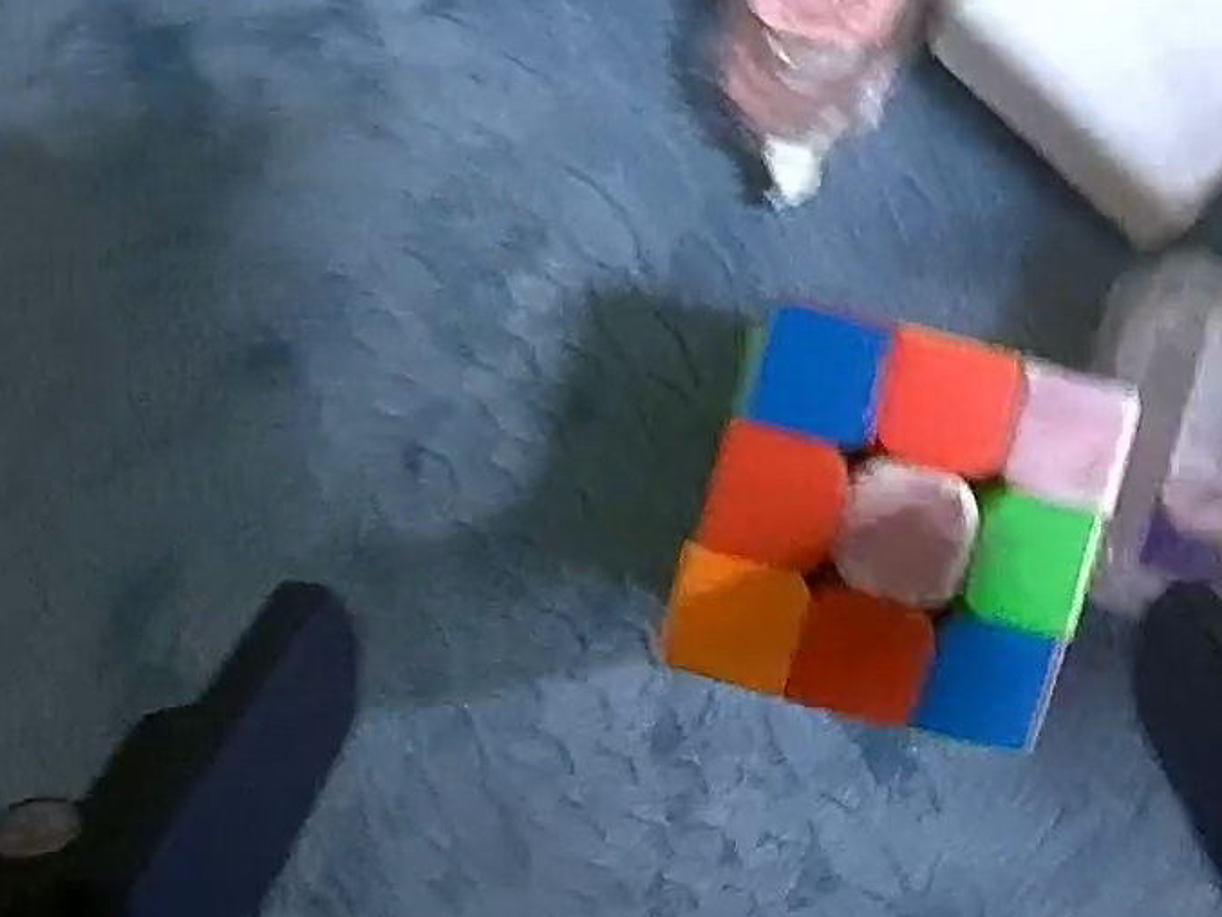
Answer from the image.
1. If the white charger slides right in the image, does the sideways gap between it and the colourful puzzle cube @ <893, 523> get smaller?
no
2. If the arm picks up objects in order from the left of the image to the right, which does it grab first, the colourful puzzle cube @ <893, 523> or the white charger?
the colourful puzzle cube
